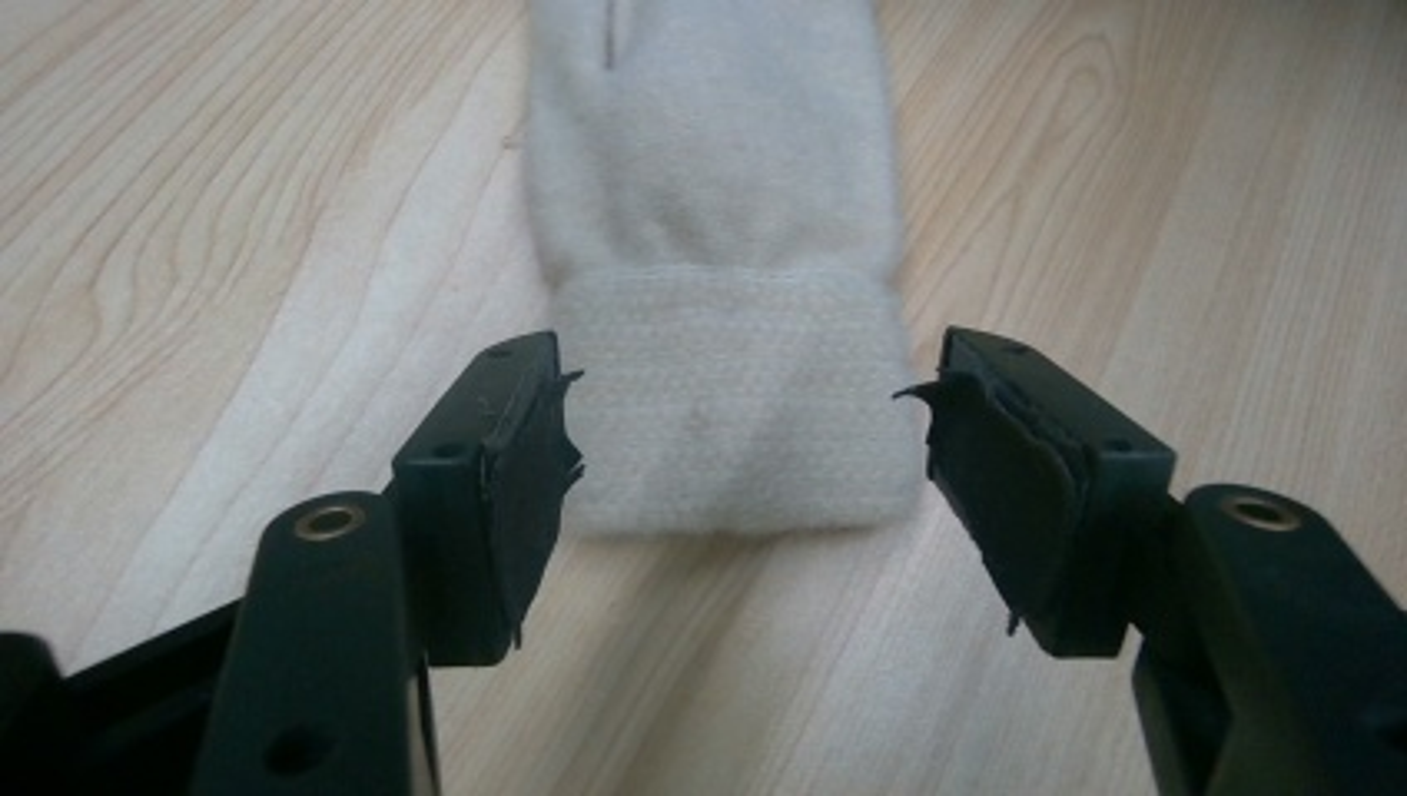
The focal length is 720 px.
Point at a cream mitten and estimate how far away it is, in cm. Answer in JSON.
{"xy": [715, 197], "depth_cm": 14.7}
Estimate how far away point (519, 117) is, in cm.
17.9
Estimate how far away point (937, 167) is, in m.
0.187
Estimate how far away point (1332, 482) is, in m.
0.168
